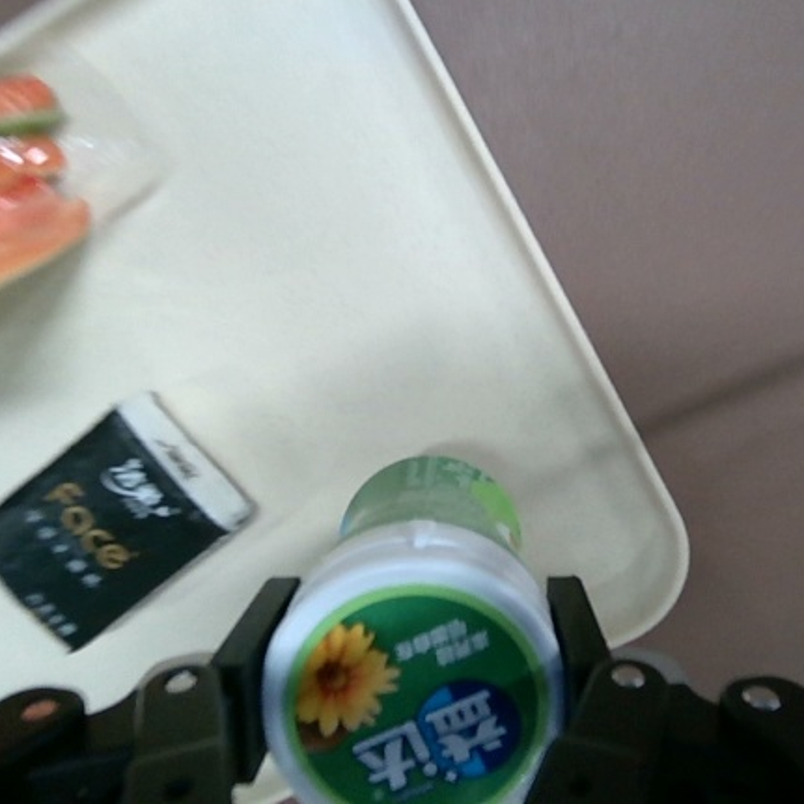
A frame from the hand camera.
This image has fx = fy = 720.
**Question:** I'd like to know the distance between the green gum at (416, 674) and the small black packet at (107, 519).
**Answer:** Approximately 6.0 in

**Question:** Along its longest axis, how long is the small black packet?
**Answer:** Approximately 2.9 in

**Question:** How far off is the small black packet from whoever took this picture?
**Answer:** Approximately 8.9 in

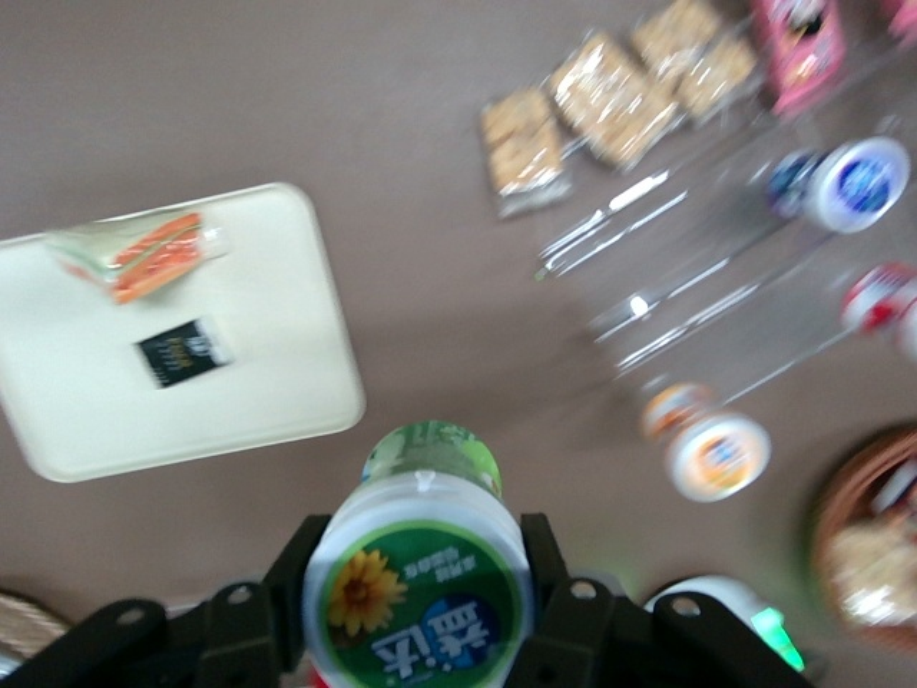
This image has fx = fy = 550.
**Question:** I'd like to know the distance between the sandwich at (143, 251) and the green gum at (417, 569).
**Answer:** Approximately 18.8 in

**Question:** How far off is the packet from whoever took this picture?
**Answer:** Approximately 22.6 in

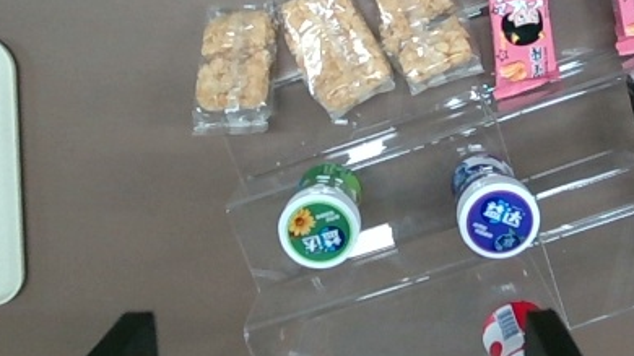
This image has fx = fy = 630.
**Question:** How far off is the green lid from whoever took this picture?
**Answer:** Approximately 16.8 in

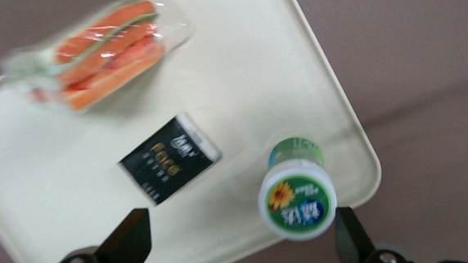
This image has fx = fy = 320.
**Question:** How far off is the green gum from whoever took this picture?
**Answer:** Approximately 8.2 in

